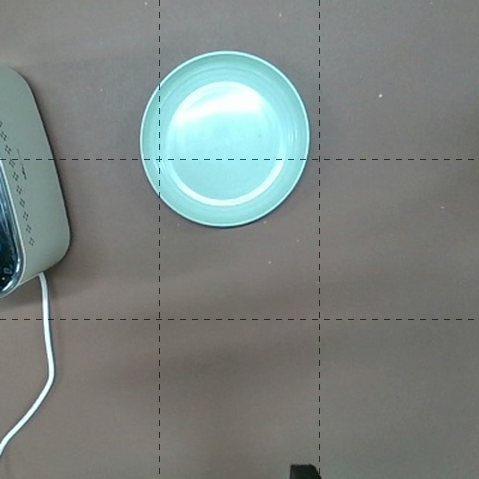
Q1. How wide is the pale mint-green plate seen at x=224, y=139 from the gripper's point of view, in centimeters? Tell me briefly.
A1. The pale mint-green plate seen at x=224, y=139: about 19.9cm.

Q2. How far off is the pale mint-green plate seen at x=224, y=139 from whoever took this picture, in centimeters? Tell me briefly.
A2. Its depth is about 59.8cm.

